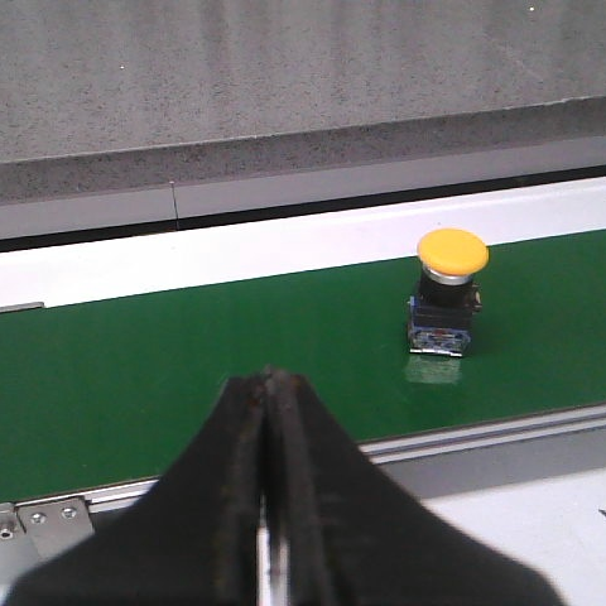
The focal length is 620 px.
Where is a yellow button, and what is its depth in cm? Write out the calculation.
Position in the image: (452, 251)
Opposite edges: (418, 251), (487, 251)
Span in pixels = 487 - 418 = 69 px
Actual span: about 3.8 cm
Depth = focal length * actual span / span in pixels = 620 * 3.8 / 69 = 34.1 cm
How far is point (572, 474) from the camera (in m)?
0.395
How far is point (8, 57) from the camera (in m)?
0.712
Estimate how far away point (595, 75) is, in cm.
62.8
